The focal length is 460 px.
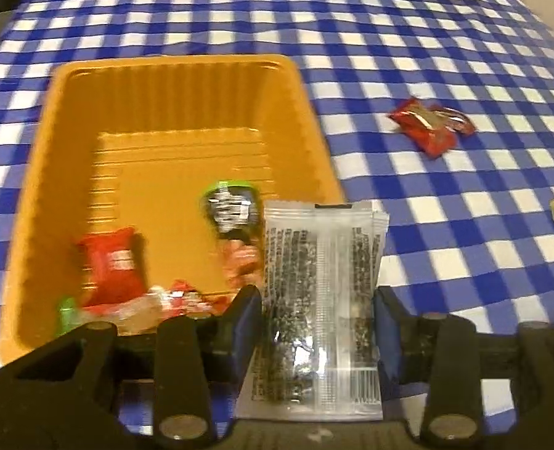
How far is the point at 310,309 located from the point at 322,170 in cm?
17.7

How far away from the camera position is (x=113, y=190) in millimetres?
367

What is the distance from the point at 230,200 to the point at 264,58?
5.54 inches

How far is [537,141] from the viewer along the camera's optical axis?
0.450 meters

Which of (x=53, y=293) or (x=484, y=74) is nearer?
(x=53, y=293)

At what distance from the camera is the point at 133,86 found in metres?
0.381

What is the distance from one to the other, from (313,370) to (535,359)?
0.083 meters

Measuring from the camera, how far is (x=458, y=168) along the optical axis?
0.412 metres

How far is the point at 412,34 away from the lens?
1.853ft

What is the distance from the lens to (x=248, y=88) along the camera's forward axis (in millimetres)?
404

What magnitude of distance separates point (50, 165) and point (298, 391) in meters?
0.250

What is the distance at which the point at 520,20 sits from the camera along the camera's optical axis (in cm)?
64.3

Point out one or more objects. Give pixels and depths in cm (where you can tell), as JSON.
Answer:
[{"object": "blue-and-white checked cloth", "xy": [455, 41], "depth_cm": 56.5}, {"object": "clear crinkly plastic packet", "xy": [322, 281]}]

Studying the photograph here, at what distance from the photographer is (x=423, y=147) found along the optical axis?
16.41 inches

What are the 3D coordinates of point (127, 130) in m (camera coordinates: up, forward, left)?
(0.085, 0.405, 0.140)

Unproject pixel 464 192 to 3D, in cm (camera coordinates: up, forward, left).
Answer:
(2.8, 39.5, -17.1)

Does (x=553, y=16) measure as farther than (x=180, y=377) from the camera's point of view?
Yes

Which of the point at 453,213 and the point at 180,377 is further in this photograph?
the point at 453,213
